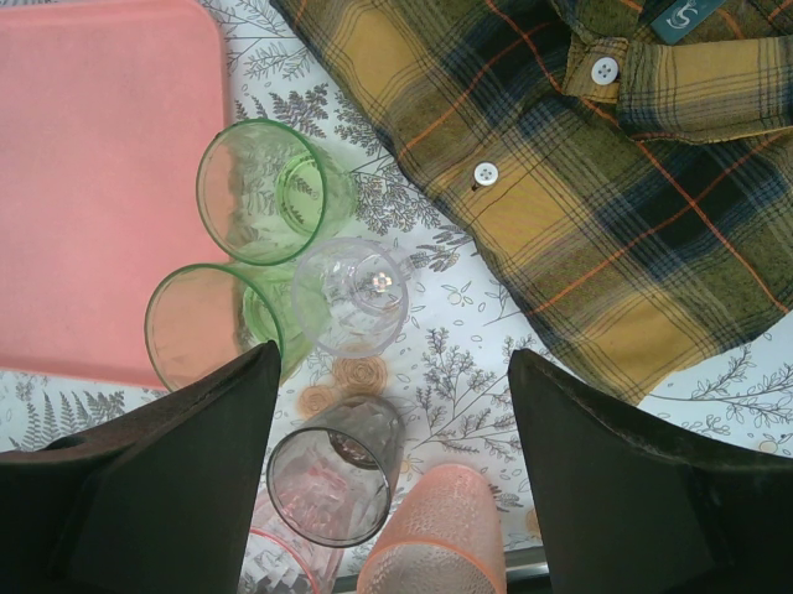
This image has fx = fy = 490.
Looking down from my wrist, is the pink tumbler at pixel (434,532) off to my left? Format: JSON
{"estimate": false}

